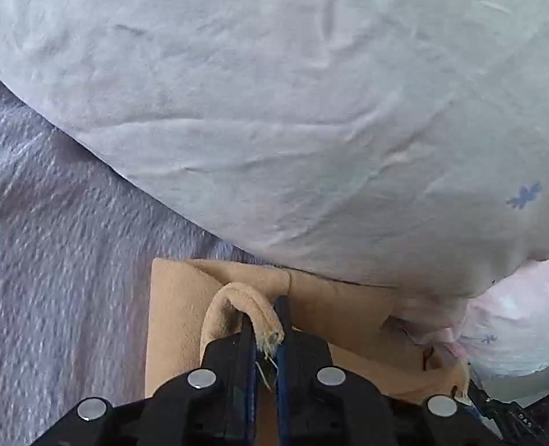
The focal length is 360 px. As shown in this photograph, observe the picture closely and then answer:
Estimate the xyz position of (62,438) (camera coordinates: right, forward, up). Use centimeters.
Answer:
(-4.3, 5.3, -4.5)

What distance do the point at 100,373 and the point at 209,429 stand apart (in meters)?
0.07

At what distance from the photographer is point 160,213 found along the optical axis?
0.509 feet

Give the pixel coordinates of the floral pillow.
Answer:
(269, 45)

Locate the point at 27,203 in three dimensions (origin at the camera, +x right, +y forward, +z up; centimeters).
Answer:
(-9.2, 10.9, 0.7)

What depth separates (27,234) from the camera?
107 millimetres

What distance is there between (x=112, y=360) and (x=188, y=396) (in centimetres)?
6.9

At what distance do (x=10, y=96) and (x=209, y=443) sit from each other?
0.15 m

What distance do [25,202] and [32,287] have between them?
0.03m

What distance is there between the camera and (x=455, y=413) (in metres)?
0.06

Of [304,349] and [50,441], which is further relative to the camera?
[304,349]

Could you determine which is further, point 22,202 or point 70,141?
point 70,141

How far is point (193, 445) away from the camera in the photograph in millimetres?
61

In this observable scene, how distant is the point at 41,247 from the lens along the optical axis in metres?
0.11

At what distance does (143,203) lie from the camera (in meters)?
0.15

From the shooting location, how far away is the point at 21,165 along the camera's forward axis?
111 mm

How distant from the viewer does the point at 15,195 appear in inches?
4.17

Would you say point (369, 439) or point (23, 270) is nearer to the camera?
point (369, 439)
